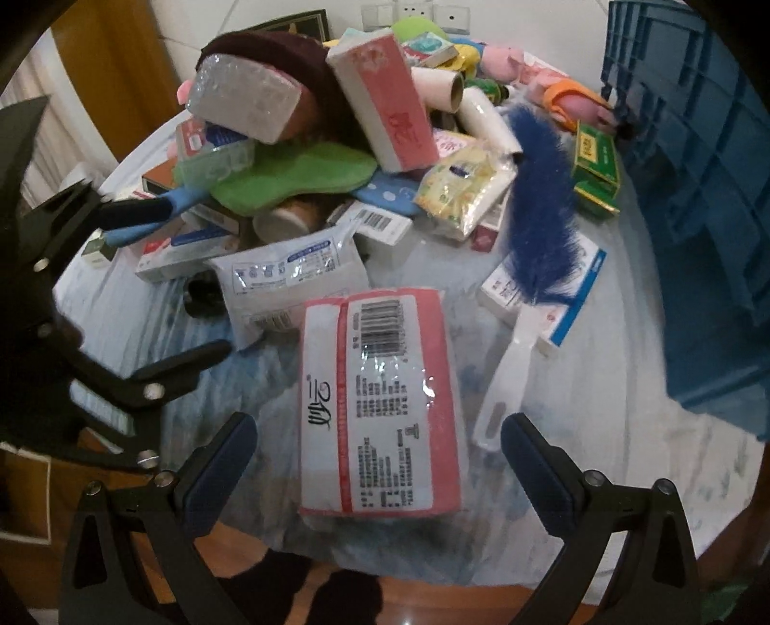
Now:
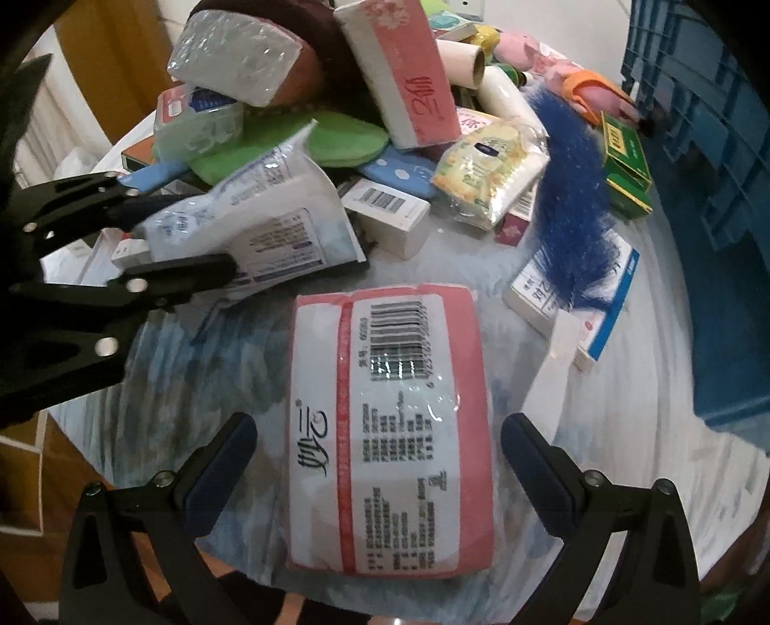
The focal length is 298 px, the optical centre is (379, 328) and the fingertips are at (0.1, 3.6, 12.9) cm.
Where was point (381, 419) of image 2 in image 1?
[369, 385]
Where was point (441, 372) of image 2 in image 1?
[413, 351]
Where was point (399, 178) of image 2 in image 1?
[386, 200]
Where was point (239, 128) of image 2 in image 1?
[251, 159]
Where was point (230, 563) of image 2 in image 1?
[248, 531]
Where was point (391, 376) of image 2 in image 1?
[376, 354]
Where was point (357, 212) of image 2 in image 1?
[352, 231]
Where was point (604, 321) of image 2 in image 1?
[567, 314]
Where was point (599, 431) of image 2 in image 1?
[565, 411]
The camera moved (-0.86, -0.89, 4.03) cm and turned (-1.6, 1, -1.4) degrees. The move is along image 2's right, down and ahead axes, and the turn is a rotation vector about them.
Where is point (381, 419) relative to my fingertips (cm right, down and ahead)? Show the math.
In image 1: (369, 385)
Lens distortion: small
Without the rotation = (369, 385) rotated by (1.6, -1, 1.4) degrees = (363, 376)
Shift in y = 376 - 419 = -43 px
Pixels from centre = 376 - 328 = 48 px
Depth = (focal length * move down - pixels from centre * move ahead) / shift = (298 * (-0.89) - 48 * 4.03) / (-43) = (-265.22 - 193.44) / (-43) = -458.66 / (-43) = 10.7 cm
Right of the camera = (x - centre x) * depth / focal length = (381 - 379) * 10.7 / 298 = 0.1 cm
Down from the camera = (y - centre y) * depth / focal length = (419 - 328) * 10.7 / 298 = 3.3 cm
From the fingertips = (right, down, depth) - fingertips = (0.1, 3.3, 10.7) - (0.1, 3.6, 12.9) = (0.0, -0.3, -2.2) cm
Would closing now pinch that exact spot? yes
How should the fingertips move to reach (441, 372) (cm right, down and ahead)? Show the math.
In image 1: (413, 351)
Lens distortion: small
Without the rotation = (413, 351) rotated by (1.6, -1, 1.4) degrees = (407, 343)
Shift in x = 407 - 441 = -34 px
Pixels from centre = 407 - 379 = 28 px
Depth = (focal length * move right - pixels from centre * move ahead) / shift = (298 * (-0.86) - 28 * 4.03) / (-34) = (-256.28 - 112.84) / (-34) = -369.12 / (-34) = 10.9 cm
Right of the camera = (x - centre x) * depth / focal length = (441 - 379) * 10.9 / 298 = 2.3 cm
Down from the camera = (y - centre y) * depth / focal length = (372 - 328) * 10.9 / 298 = 1.6 cm
From the fingertips = (right, down, depth) - fingertips = (2.3, 1.6, 10.9) - (0.1, 3.6, 12.9) = (2.2, -2.0, -2.0) cm
Would closing now pinch that exact spot? no
